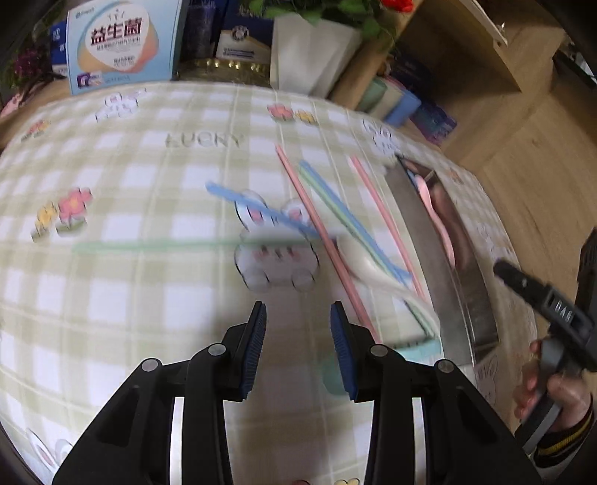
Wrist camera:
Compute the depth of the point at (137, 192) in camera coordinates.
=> It's about 16.8 centimetres away.
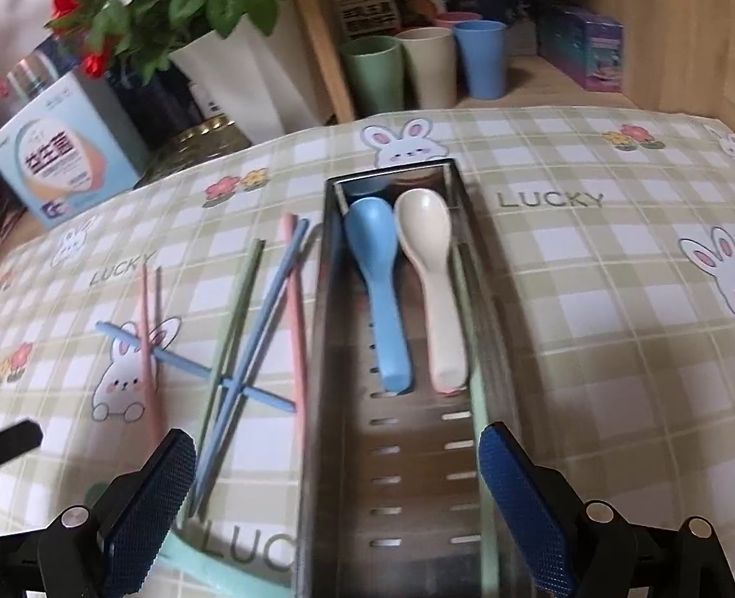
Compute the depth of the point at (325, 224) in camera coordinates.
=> It's about 24.9 centimetres away.
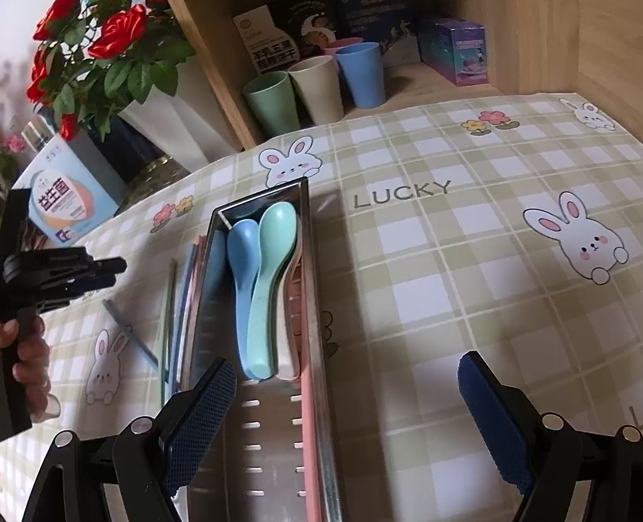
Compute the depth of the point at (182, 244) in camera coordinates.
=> It's about 33.6 centimetres away.
